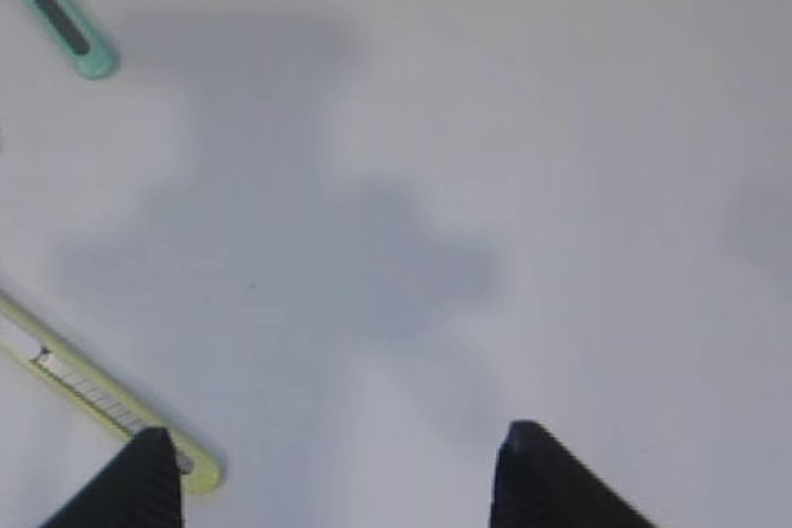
the green utility knife at pixel (91, 56) L/R	left
the green utility knife at pixel (91, 56) depth (from camera)	327 mm
